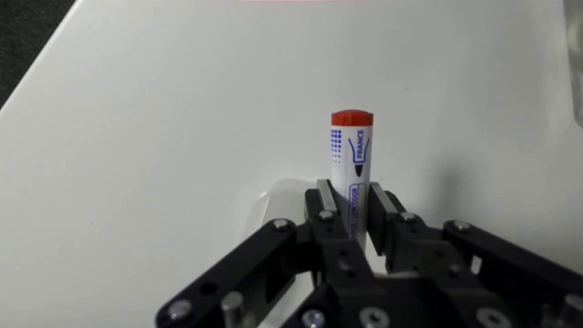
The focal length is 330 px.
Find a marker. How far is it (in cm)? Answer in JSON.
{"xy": [351, 132], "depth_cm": 14.8}
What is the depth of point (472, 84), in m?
0.257
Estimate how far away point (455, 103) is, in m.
0.261
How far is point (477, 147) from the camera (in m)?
0.273
